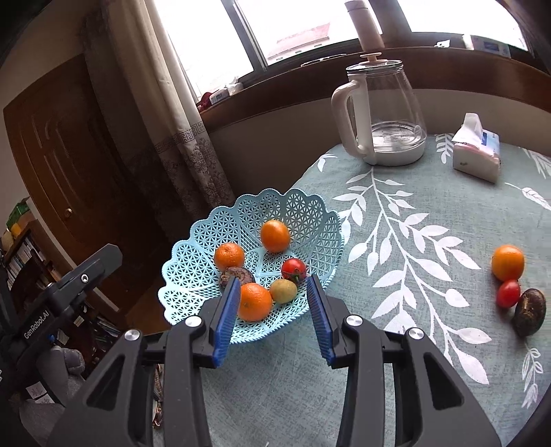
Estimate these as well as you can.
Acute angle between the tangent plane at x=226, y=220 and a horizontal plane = 54°
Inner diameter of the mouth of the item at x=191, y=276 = 20.4 cm
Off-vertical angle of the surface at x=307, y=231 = 50°
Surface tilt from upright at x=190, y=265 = 37°
